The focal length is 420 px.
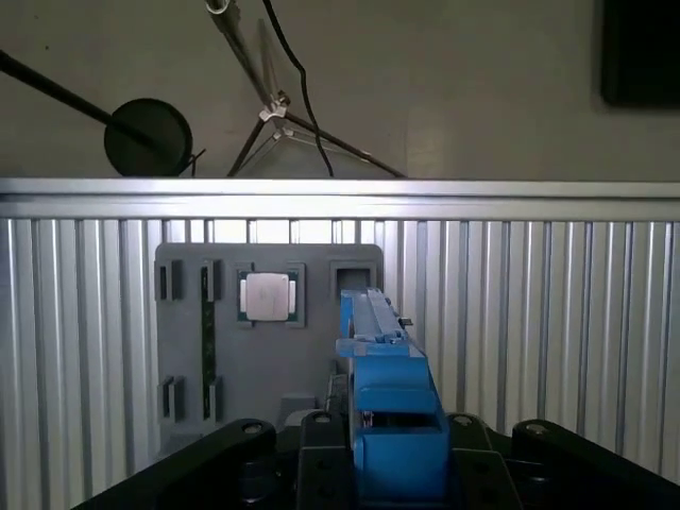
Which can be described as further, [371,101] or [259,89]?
[371,101]

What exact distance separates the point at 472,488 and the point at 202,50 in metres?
1.309

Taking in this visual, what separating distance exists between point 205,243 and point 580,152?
3.948 ft

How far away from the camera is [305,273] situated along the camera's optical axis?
38.2 cm

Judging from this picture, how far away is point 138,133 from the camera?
3.608 feet

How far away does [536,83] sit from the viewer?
1.203 metres

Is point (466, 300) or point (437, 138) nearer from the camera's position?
point (466, 300)

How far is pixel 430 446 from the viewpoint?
0.314ft

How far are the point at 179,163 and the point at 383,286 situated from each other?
0.920m

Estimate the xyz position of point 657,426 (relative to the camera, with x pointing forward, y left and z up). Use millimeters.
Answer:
(414, -316, -165)

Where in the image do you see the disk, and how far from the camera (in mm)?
(385, 372), 114 mm

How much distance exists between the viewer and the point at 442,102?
119.2 cm

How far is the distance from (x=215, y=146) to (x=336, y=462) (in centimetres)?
118.5

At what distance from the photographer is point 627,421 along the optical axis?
409 millimetres

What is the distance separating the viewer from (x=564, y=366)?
0.406m

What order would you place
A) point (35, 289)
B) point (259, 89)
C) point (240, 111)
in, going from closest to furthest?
point (35, 289) < point (259, 89) < point (240, 111)

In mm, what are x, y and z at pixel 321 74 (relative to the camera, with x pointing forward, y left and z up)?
(1174, 51, 521)

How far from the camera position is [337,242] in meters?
0.392
